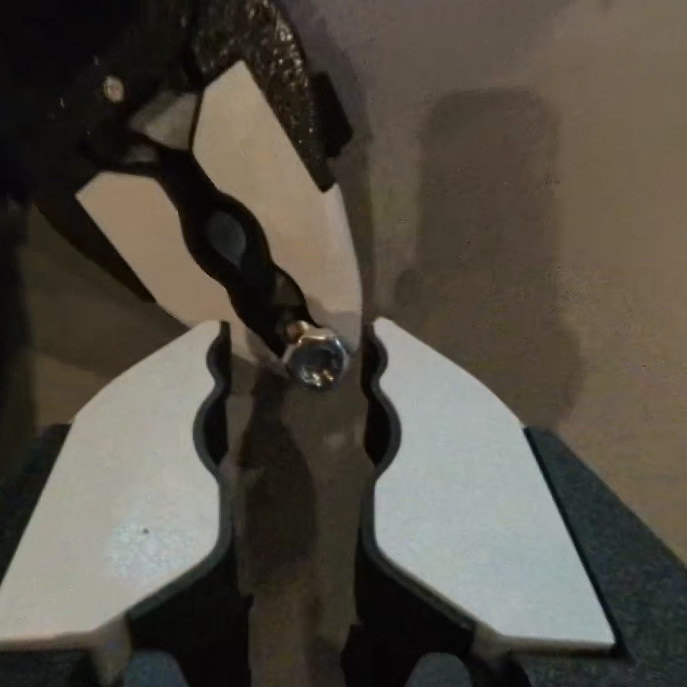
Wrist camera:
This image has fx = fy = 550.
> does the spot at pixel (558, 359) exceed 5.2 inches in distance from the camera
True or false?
True
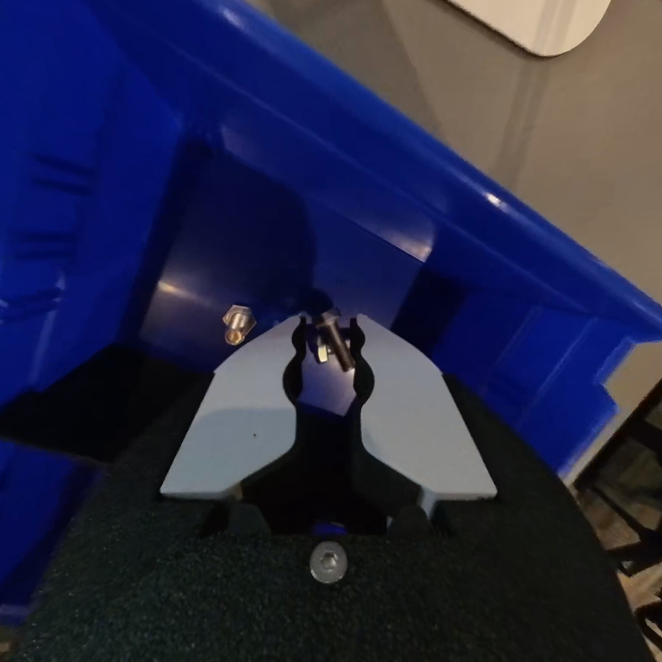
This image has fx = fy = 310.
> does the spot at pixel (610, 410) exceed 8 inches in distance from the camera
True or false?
False
